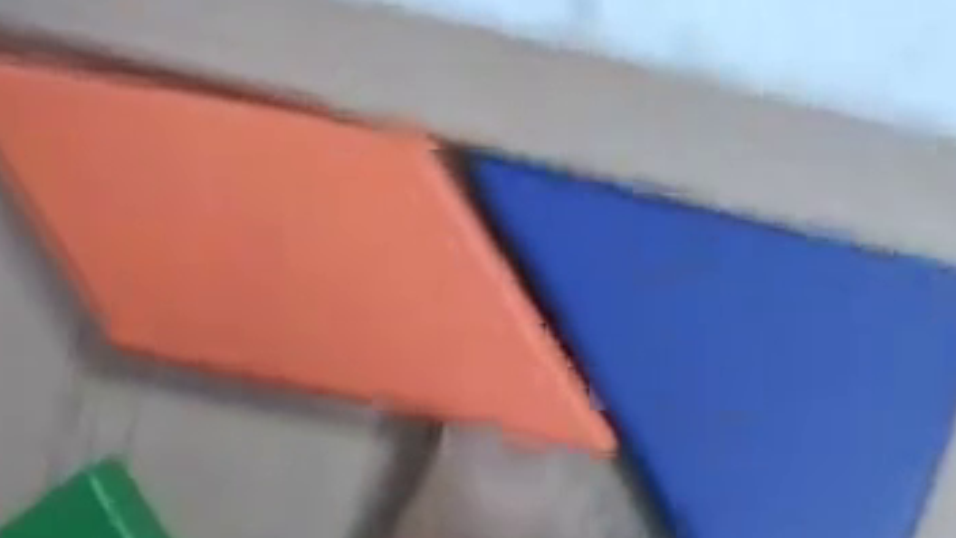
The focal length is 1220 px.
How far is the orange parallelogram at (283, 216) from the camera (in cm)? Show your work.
True size ≈ 2.6 cm
Edges: (248, 377), (307, 109)
Size in pixels = √((307 − 248)² + (377 − 109)²) = 274 px
Distance from the camera = focal length × true size ÷ size in pixels = 1220 × 2.6 ÷ 274 = 11.6 cm
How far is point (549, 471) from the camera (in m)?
0.121
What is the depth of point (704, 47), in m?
0.109
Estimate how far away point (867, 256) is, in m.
0.110
